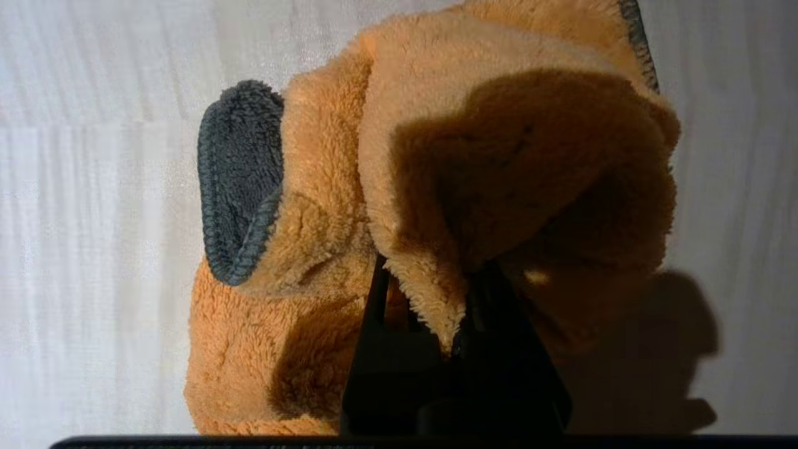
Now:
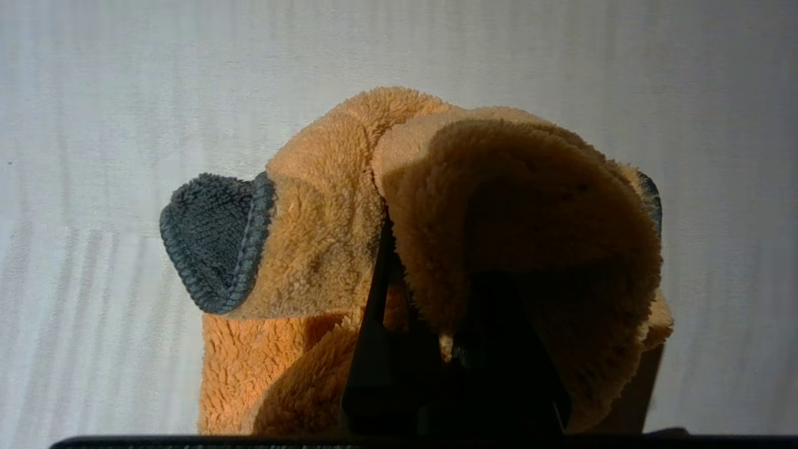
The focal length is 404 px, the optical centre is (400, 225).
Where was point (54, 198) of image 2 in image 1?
out of view
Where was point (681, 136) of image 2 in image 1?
out of view
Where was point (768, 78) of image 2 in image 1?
out of view
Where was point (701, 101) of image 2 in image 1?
out of view
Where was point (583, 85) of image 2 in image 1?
out of view
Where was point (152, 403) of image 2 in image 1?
[28, 278]
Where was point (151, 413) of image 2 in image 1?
[29, 286]
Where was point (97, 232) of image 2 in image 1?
out of view
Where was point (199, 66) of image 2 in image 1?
out of view
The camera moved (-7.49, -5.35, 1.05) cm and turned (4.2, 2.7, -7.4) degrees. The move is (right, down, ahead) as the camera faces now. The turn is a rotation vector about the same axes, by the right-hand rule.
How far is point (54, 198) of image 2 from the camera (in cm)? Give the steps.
Same point in image 1: out of view, so can't triangulate
Depth ≈ 14.9 cm
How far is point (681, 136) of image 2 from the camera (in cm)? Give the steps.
Same point in image 1: out of view, so can't triangulate
Depth ≈ 17.0 cm
